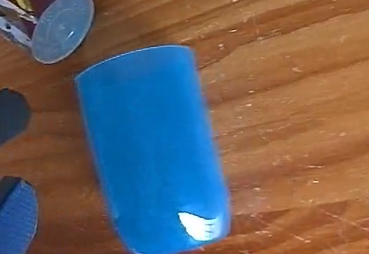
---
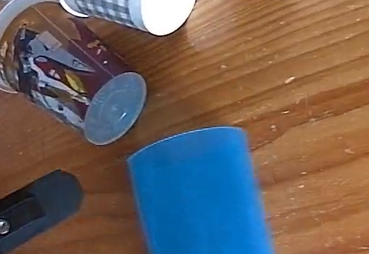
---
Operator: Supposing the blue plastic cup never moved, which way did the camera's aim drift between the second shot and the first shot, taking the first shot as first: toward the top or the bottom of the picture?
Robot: The top.
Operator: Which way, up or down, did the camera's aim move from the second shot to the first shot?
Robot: Down.
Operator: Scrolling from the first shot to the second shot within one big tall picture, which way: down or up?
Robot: Up.
